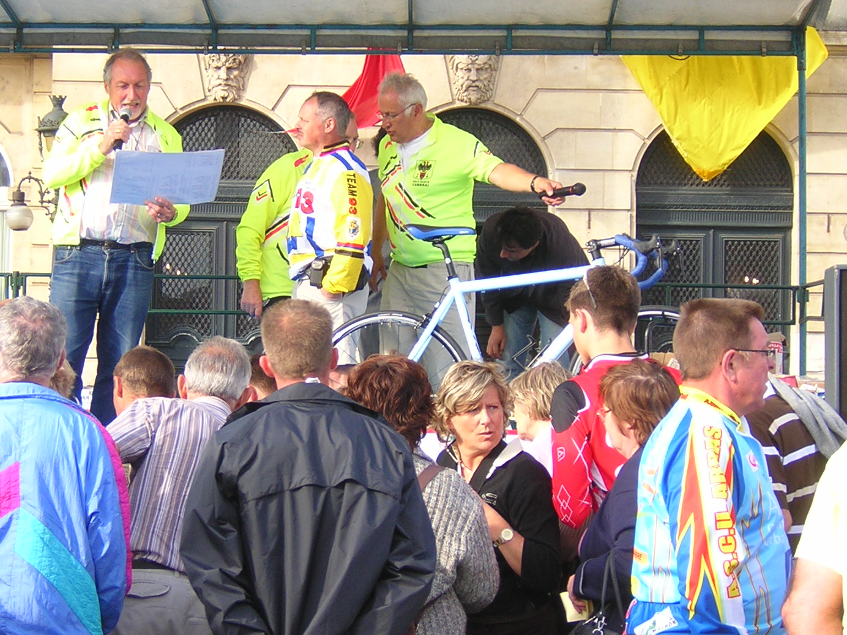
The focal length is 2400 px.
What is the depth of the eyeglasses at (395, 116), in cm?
985.0
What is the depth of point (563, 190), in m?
9.674
